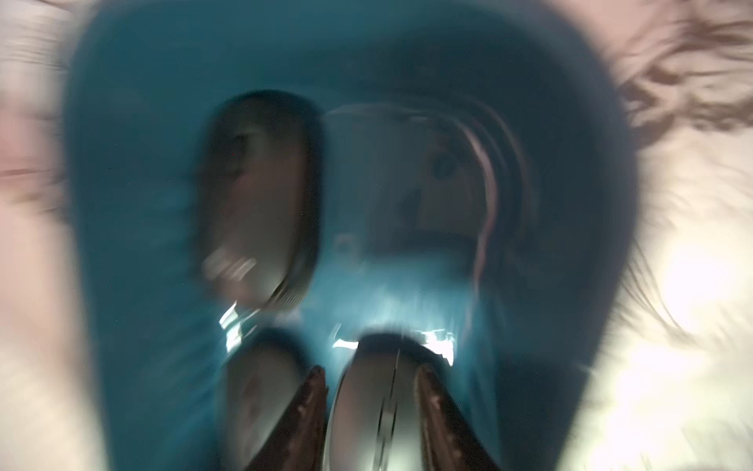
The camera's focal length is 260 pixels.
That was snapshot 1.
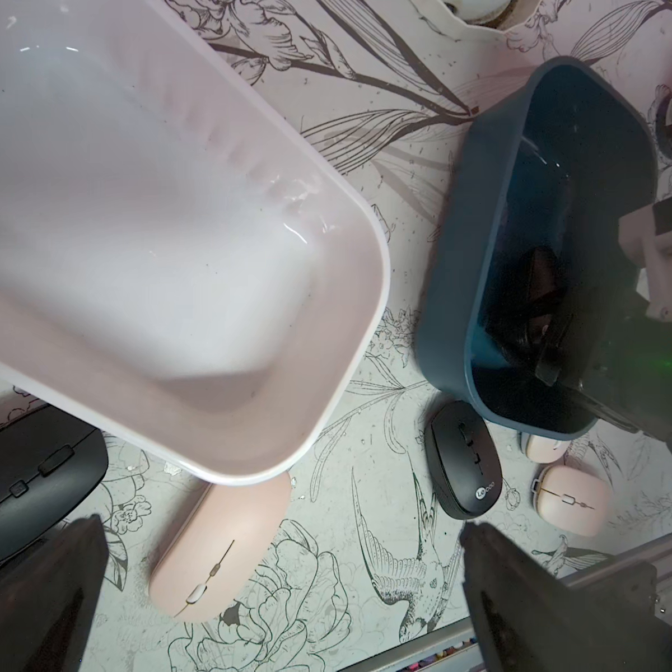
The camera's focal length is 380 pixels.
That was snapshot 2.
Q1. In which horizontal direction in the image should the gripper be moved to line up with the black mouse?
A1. right

